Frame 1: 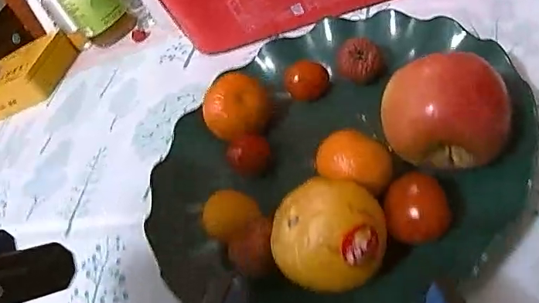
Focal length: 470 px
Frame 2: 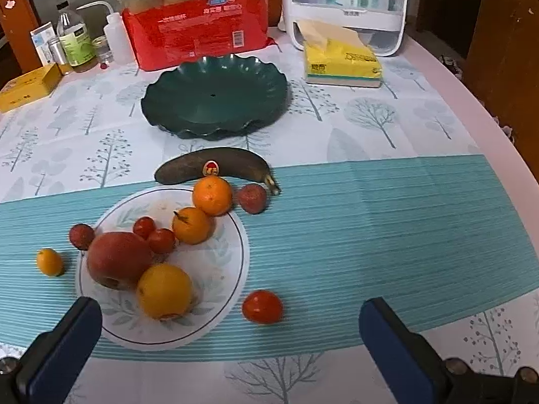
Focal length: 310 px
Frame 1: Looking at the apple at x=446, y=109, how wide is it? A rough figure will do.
About 66 mm, judging by the image.

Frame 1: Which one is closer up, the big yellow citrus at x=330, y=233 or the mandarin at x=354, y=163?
Pretty sure it's the big yellow citrus.

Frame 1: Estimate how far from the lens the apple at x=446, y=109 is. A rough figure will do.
Around 213 mm.

